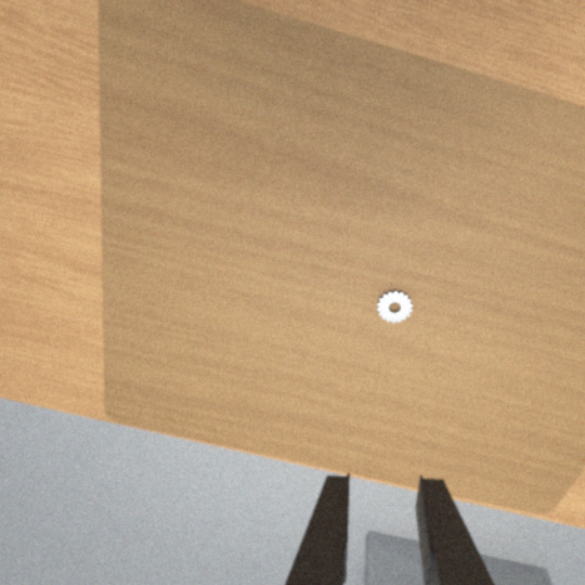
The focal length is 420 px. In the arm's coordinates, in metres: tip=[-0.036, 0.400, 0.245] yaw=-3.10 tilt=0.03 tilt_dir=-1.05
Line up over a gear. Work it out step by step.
Gear: pixel (398, 298)
Going straight down, the gripper lands at: (376, 229)
Gap right in the image ≈ 0.024 m
Gap up in the image ≈ -0.064 m
Image right, in the arm's axes = (cos(yaw), sin(yaw)) = (cos(-3.10), sin(-3.10)) = (-0.999, -0.042)
Image up, in the arm's axes = (-sin(yaw), cos(yaw)) = (0.042, -0.999)
Move = gap right · image right + gap up · image up = 0.024 · (-0.999, -0.042) + (-0.064) · (0.042, -0.999) = (-0.027, 0.063) m
New position = tip + move = (-0.036, 0.400) + (-0.027, 0.063) = (-0.063, 0.463) m
Length of the move = √((-0.027)² + 0.063²) = 0.069 m
Lined up already (within 0.02 m)? 0.069 ≥ 0.02, so no
